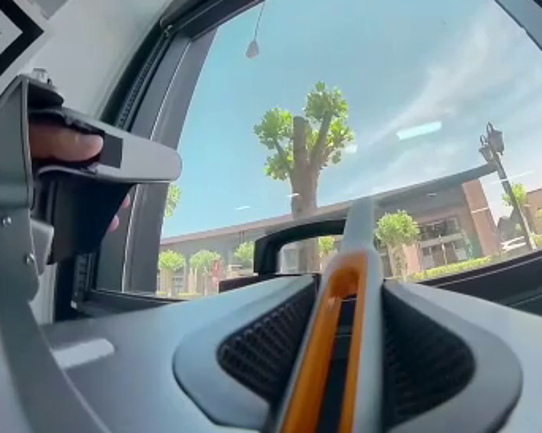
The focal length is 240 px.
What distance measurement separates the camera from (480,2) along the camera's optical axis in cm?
18.4

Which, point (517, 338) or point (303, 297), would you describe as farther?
point (303, 297)

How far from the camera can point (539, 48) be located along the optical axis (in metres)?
0.118

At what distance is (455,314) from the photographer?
0.056 metres

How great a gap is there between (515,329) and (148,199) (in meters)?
0.636

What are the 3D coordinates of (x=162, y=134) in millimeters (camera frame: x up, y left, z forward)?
(198, 291, 612)

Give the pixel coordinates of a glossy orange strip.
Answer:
[303, 397]

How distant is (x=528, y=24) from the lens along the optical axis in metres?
0.116

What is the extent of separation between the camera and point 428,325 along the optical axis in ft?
0.203

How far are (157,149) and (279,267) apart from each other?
152mm

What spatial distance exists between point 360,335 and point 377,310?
0.016 meters

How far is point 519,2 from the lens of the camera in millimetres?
111

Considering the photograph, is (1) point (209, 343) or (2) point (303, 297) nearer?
(1) point (209, 343)

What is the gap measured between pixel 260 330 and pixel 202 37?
0.877m

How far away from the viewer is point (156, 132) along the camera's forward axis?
1.944ft

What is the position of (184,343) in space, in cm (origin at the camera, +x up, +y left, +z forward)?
(-3.2, 2.3, 6.3)

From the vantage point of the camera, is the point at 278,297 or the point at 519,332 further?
the point at 278,297

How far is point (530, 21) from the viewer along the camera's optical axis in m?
0.111
